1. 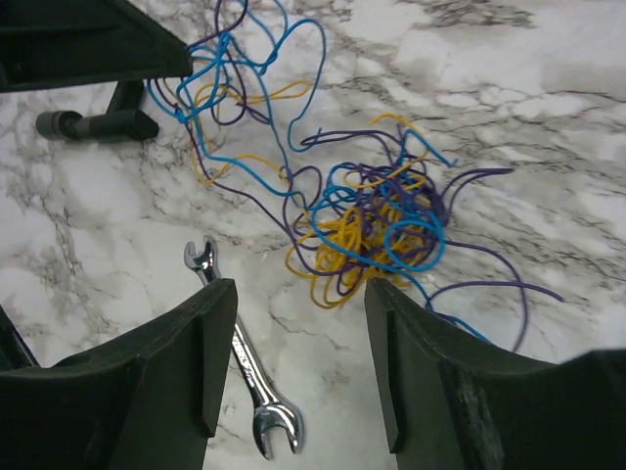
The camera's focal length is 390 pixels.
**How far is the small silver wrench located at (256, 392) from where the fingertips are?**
Roughly 10.4 centimeters.

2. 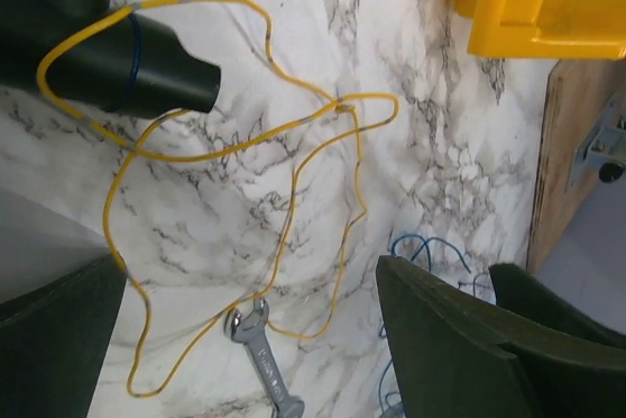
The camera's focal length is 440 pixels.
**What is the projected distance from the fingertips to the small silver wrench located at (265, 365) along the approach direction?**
Roughly 0.9 centimeters.

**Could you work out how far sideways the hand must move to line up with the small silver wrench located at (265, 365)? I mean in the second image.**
Right: 0.4 centimeters.

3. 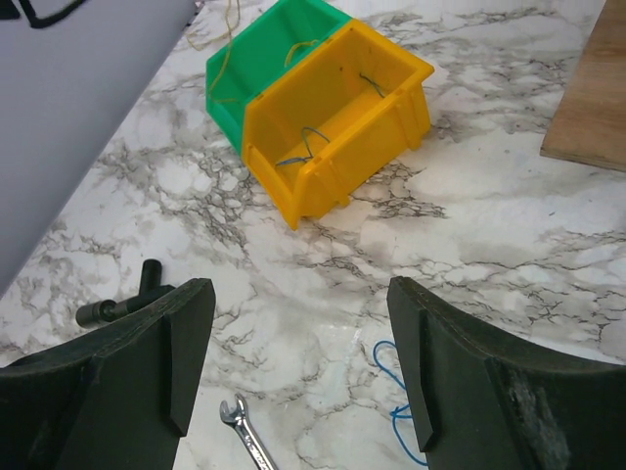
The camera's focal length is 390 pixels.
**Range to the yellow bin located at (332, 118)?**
Roughly 43.3 centimeters.

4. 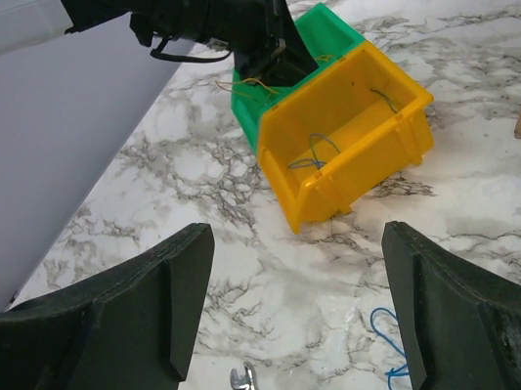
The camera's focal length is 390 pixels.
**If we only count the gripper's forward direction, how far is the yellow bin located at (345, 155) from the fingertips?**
Roughly 16.4 centimeters.

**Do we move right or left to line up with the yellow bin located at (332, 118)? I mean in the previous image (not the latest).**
Right.

